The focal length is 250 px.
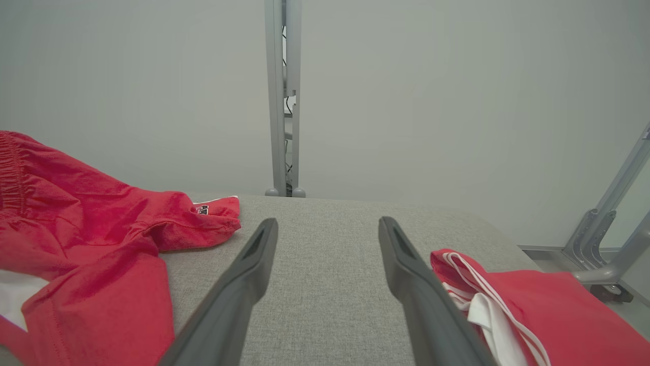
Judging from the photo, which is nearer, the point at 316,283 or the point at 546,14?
the point at 316,283

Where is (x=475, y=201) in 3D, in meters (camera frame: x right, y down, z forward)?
(0.447, -0.010, 0.737)

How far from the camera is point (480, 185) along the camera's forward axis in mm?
714

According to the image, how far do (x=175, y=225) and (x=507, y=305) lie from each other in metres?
0.32

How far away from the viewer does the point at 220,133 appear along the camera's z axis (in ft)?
2.08

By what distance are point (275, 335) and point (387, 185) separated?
0.58m

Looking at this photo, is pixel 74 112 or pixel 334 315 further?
pixel 74 112

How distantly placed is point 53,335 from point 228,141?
547 millimetres

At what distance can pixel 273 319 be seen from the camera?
20.5 centimetres

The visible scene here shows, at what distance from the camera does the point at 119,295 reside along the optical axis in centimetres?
19.6

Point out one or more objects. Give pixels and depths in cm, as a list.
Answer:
- shorts (76, 229): 24.8 cm
- red garment (533, 299): 23.1 cm

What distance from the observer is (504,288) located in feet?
0.78

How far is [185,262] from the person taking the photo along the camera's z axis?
0.862 feet

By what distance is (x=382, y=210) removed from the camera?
1.273 ft

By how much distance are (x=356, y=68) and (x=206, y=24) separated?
13.59 inches

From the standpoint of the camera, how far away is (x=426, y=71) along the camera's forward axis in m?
0.59

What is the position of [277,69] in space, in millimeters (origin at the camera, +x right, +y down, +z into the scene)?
(-111, -316, 585)

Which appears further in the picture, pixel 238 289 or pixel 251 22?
pixel 251 22
